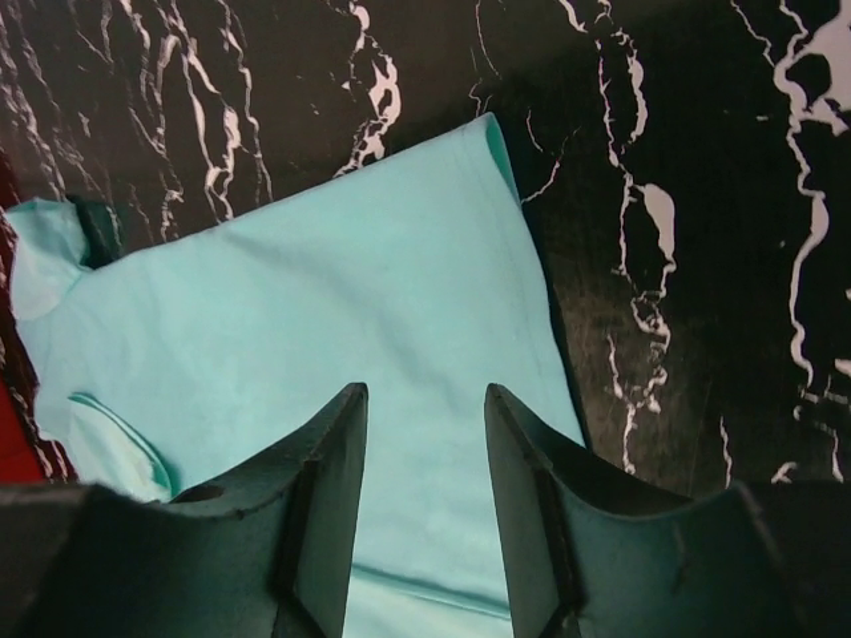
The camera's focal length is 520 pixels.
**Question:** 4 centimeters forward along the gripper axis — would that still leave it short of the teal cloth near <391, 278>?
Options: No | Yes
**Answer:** Yes

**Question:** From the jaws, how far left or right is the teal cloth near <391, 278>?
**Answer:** 1.7 centimeters to the left

